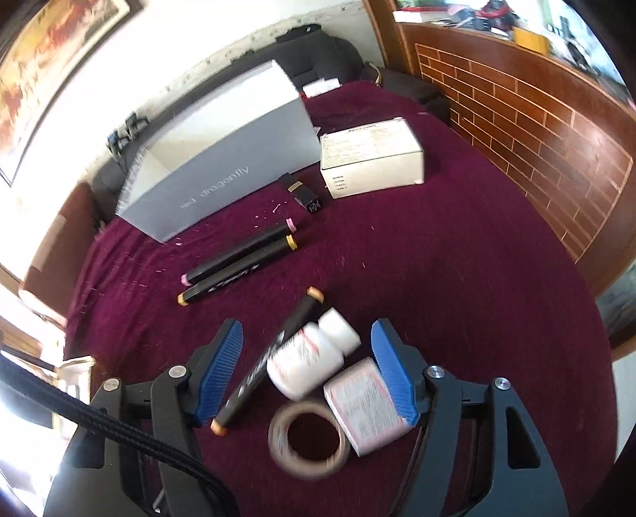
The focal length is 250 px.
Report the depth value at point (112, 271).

38.3 cm or so.

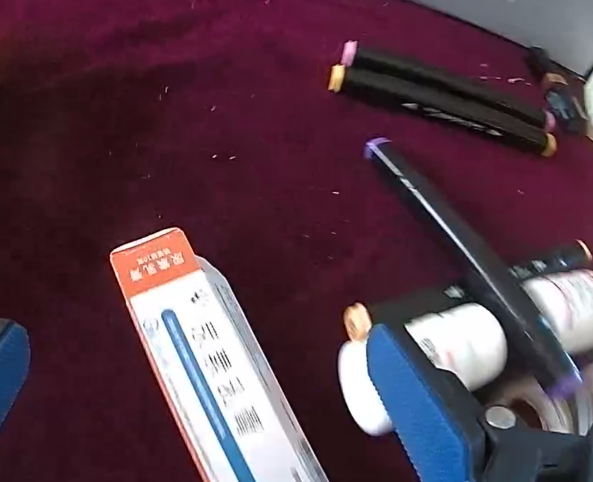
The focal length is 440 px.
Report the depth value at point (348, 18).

26.5 cm or so.

